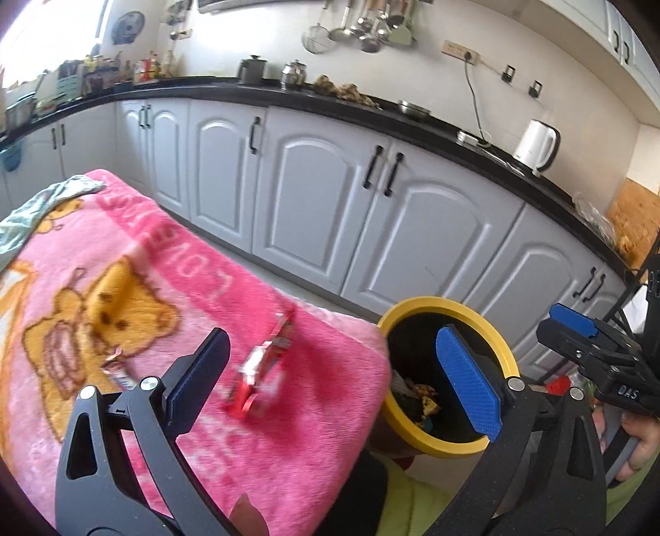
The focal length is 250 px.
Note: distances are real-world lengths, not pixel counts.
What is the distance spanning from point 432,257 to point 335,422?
63.1cm

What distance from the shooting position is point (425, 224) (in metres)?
0.673

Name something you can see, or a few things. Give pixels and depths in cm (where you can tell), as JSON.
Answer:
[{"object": "pink blanket", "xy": [165, 288], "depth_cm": 24.8}, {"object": "white kettle", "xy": [536, 144]}, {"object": "bin", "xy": [420, 357], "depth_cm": 46.6}, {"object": "red wrapper", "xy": [264, 371], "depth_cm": 18.9}, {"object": "smaller wrapper", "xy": [120, 371]}, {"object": "black counter", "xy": [371, 111], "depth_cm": 55.4}]

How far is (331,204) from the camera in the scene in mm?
764

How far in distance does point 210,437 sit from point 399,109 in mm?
1141

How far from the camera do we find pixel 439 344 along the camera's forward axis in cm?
10.7

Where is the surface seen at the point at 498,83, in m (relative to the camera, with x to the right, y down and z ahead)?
(0.743, -0.788, 0.722)

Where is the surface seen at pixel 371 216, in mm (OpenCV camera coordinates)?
(122, -136, 731)

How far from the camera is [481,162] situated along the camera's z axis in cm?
50.2

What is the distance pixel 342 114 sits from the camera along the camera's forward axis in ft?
1.919

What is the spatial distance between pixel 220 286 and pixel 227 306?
31 mm

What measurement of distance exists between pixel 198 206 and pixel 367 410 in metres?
1.104

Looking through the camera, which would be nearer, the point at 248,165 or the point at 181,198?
the point at 248,165

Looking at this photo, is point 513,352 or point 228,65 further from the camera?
point 228,65

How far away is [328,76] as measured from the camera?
39.68 inches

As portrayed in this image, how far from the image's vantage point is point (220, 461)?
0.136 metres

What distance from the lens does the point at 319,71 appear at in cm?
100.7

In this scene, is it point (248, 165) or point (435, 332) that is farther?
point (248, 165)
